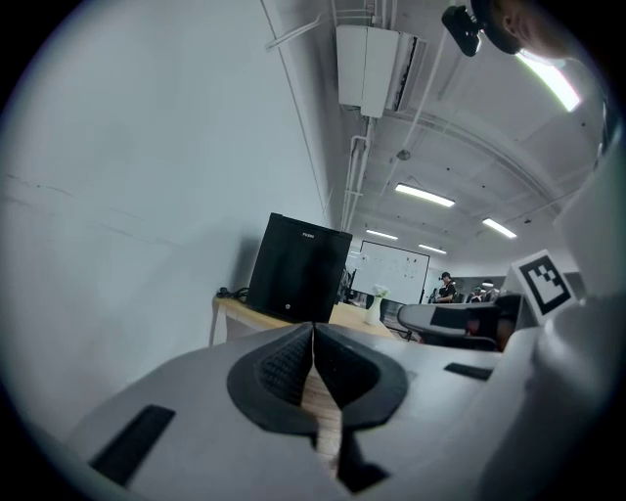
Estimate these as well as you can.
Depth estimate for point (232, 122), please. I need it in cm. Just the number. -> 48.4
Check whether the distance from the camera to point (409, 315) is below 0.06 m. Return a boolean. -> false
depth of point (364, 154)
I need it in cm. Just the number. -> 195.0
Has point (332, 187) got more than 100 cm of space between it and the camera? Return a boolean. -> true
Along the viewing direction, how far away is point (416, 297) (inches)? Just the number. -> 87.4
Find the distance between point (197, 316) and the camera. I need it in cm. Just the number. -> 56.8
